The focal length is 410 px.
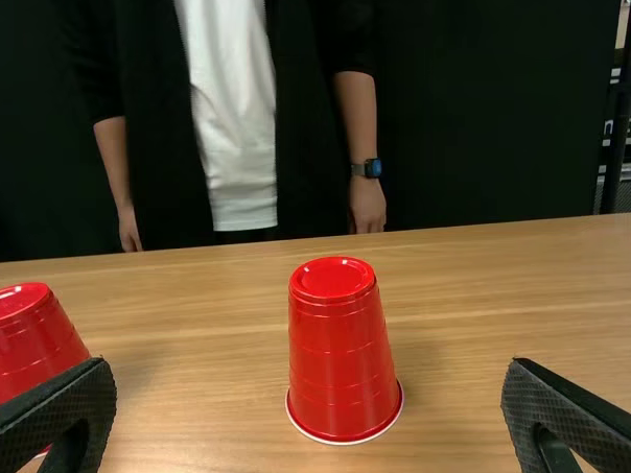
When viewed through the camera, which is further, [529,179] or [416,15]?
[529,179]

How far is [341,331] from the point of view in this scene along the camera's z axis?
272mm

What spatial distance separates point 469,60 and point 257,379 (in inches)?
25.40

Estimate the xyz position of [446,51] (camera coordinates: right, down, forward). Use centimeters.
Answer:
(22.8, -32.3, 70.5)

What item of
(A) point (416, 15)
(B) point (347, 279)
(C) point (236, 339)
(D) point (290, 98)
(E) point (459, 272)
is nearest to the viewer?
(B) point (347, 279)

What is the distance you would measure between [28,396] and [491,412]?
318 mm

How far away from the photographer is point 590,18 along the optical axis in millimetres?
686

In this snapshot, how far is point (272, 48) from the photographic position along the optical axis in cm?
62.3

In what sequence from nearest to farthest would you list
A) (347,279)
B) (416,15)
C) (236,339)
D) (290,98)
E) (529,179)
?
(347,279) < (236,339) < (290,98) < (416,15) < (529,179)

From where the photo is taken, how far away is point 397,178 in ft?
2.58

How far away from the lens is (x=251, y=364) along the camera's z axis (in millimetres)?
384

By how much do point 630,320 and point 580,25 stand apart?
1.814 feet

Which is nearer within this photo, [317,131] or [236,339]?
[236,339]

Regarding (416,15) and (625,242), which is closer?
(625,242)

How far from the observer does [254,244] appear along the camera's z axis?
64.4cm

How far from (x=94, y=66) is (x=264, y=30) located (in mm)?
305

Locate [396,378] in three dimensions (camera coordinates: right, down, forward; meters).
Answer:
(0.069, 0.122, 0.350)

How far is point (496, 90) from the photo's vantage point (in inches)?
28.70

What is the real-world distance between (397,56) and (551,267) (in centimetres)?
43.8

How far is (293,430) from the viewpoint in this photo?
310 millimetres

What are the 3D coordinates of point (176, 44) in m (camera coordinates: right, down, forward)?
(-0.212, -0.293, 0.606)

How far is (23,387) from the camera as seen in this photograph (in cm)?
29.8

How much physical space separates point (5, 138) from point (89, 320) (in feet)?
1.73
